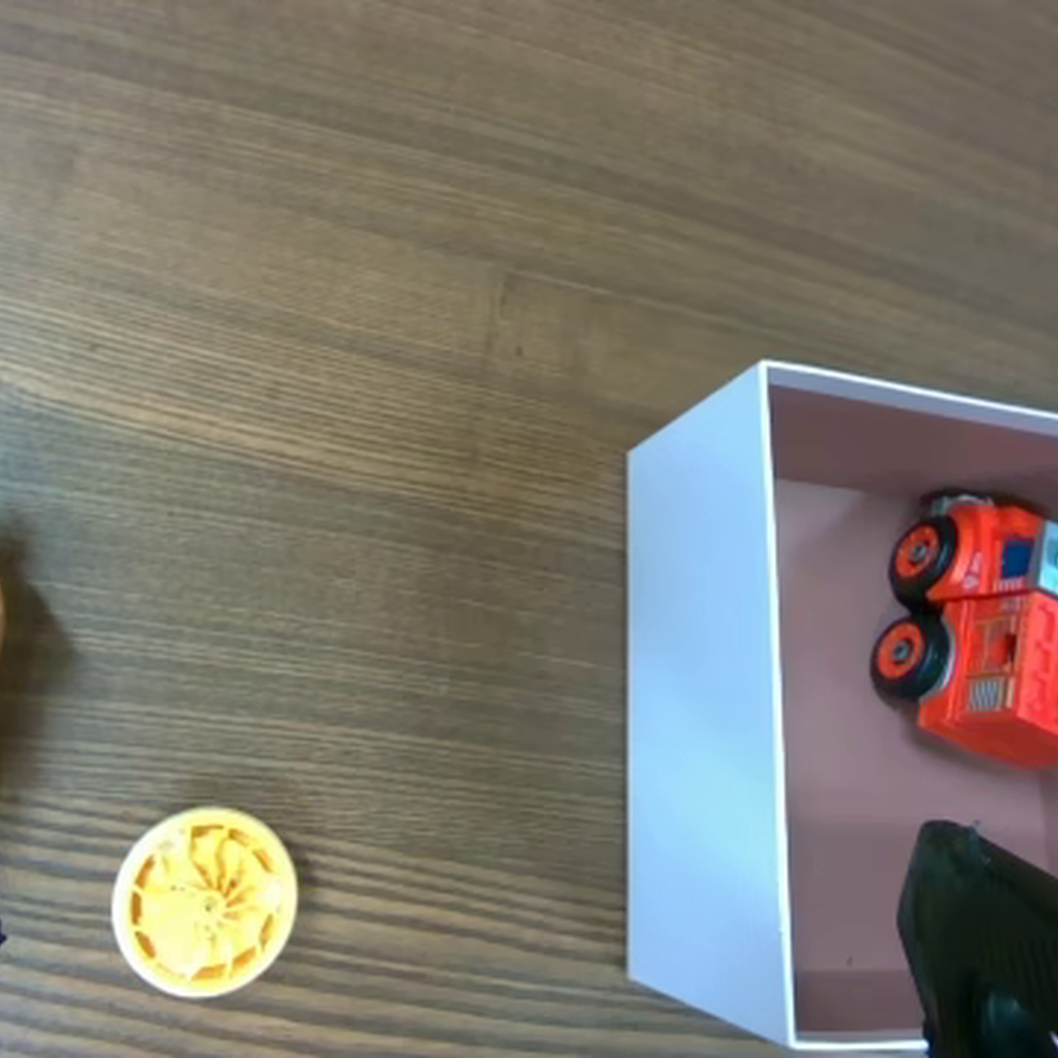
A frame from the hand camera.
In this photo, which way should my eyes move to go from the red toy truck to the yellow disc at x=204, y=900, right or left?
Left

If the red toy truck were pushed sideways until it fit snugly against the yellow disc, which way would it travel in the photo, left or right?
Left

When handing tools across in bottom-to-top image order, which of the red toy truck or the yellow disc passes over first?
The yellow disc

